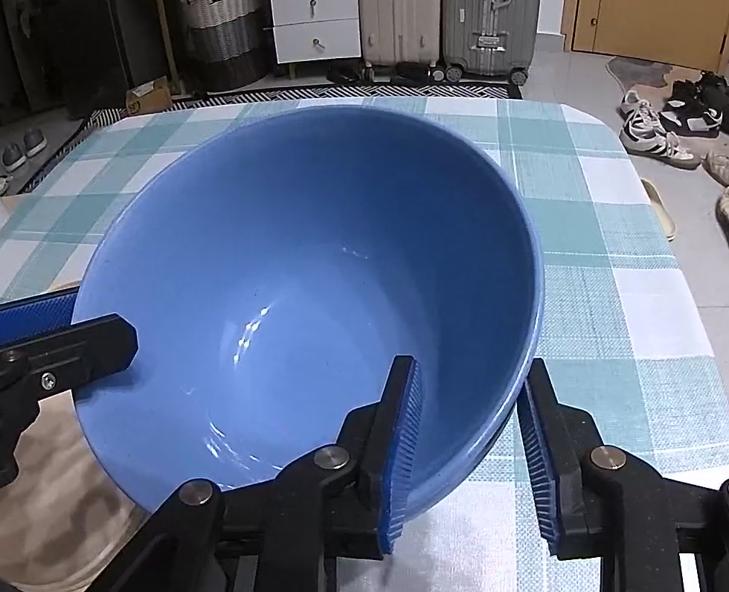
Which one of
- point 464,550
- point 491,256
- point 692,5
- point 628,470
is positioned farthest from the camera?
point 692,5

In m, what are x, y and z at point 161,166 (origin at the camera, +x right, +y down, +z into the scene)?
(-0.265, -0.154, 0.520)

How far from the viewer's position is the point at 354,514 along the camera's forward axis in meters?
0.076

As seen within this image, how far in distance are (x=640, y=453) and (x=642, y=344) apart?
0.079 metres

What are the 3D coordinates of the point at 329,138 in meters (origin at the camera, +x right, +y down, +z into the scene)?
(-0.018, -0.071, 0.201)

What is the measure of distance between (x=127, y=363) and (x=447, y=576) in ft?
0.560

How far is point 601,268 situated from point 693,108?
1628mm

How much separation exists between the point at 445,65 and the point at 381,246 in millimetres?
1818

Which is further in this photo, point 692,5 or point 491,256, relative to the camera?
point 692,5

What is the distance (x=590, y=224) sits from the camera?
1.102ft

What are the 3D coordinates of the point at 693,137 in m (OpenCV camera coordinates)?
(1.182, -0.574, 1.262)

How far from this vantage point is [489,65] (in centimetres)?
164.6

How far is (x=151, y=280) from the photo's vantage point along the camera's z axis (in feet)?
0.648

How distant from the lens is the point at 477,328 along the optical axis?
166 mm

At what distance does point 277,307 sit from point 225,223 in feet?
0.159

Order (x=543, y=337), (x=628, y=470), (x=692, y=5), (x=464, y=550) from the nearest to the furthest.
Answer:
(x=628, y=470)
(x=464, y=550)
(x=543, y=337)
(x=692, y=5)

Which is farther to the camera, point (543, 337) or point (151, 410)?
point (543, 337)

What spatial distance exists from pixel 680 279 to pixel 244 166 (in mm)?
309

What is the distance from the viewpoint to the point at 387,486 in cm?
8.0

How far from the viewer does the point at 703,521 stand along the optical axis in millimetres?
57

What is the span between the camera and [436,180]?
0.592 ft

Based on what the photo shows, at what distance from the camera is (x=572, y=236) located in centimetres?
33.0

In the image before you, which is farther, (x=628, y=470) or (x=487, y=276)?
(x=487, y=276)
